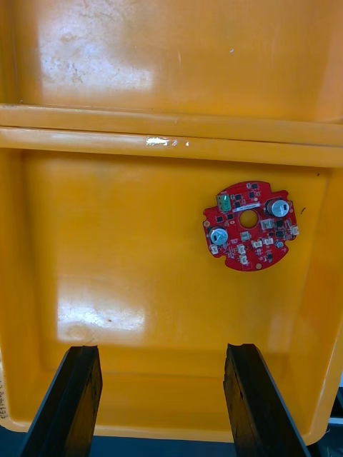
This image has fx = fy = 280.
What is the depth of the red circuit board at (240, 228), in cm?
28.0
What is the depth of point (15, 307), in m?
0.280
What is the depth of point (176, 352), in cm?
33.7
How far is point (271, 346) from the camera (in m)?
0.335
